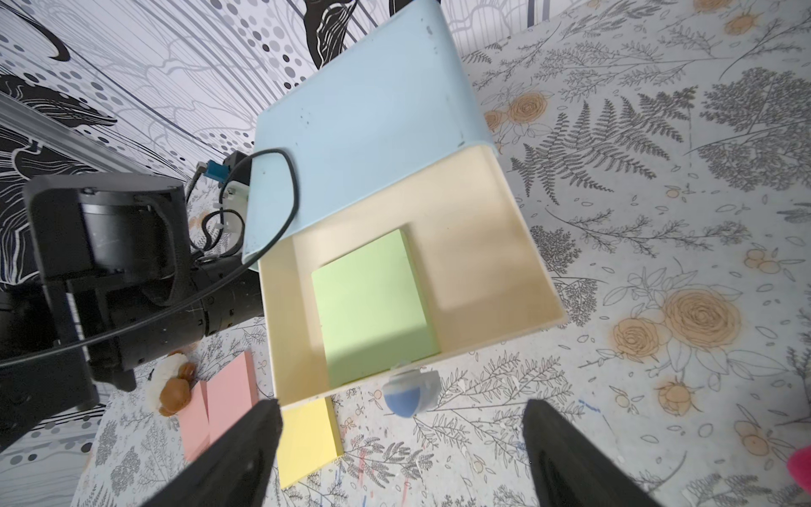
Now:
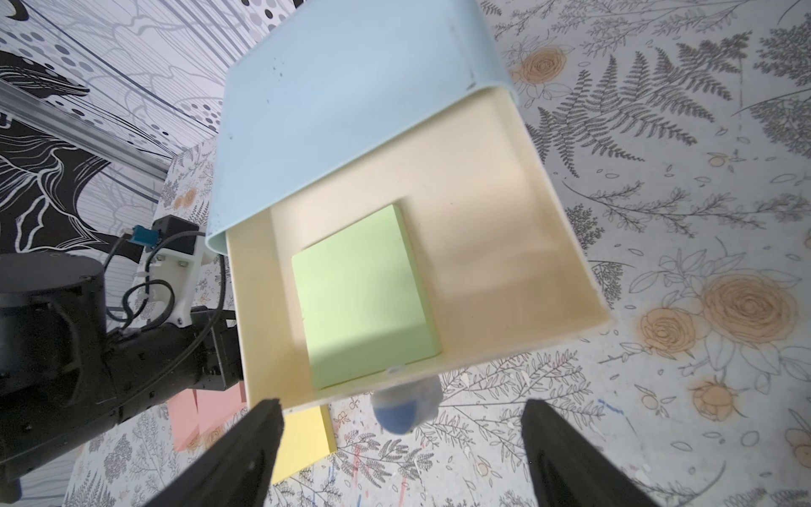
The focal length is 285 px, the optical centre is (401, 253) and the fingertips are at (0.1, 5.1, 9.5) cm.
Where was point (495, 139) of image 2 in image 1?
[482, 180]
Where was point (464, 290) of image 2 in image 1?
[458, 299]
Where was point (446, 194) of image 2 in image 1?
[443, 221]
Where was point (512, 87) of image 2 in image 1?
[493, 143]
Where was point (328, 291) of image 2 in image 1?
[343, 301]
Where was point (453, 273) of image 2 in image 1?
[449, 286]
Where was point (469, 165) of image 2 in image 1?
[461, 198]
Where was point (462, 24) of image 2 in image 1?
[455, 96]
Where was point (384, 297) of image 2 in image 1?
[390, 304]
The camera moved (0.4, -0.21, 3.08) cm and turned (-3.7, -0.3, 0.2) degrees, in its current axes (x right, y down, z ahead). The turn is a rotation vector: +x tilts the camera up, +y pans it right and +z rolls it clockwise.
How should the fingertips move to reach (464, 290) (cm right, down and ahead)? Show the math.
Match in image 1: (458, 299)
Lens distortion: small
Corrected for the turn = (458, 299) rotated by (3.7, 0.3, -0.2) degrees = (459, 280)
Disparity in y = 280 − 290 = -10 px
Pixels from centre = 280 − 253 = 27 px
Depth = (focal length × move down − pixels from centre × move ahead) ÷ disparity = (285 × (-0.21) − 27 × 3.08) ÷ (-10) = (-59.85 − 83.16) ÷ (-10) = -143.01 ÷ (-10) = 14.3 cm
Right of the camera ≈ 3.1 cm
Down from the camera ≈ 1.7 cm
From the fingertips = (right, down, depth) − fingertips = (3.1, 1.7, 14.3) − (0.1, 5.1, 9.5) = (3.0, -3.4, 4.8) cm
Is that point where the fingertips would close? no
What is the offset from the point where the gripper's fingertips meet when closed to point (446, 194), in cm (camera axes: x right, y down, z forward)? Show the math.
Match in image 1: (443, 221)
Lens distortion: small
Corrected for the turn = (443, 221) rotated by (3.7, 0.3, -0.2) degrees = (445, 202)
Disparity in y = 202 − 194 = 8 px, too small to triangulate
Estimated depth ≈ 15.0 cm
Right of the camera ≈ 2.4 cm
Down from the camera ≈ -2.9 cm
From the fingertips = (right, down, depth) − fingertips = (2.4, -2.9, 15.0) − (0.1, 5.1, 9.5) = (2.3, -8.0, 5.5) cm
Is that point where the fingertips would close? no
